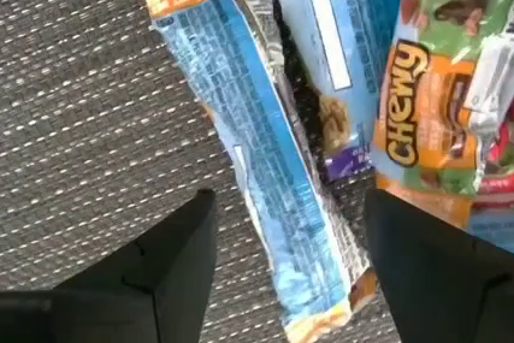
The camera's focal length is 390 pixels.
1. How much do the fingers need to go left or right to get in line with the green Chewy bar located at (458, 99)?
Right: 4.1 cm
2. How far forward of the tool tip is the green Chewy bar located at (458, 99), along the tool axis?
0.5 cm
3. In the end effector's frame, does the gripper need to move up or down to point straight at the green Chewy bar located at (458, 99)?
Up
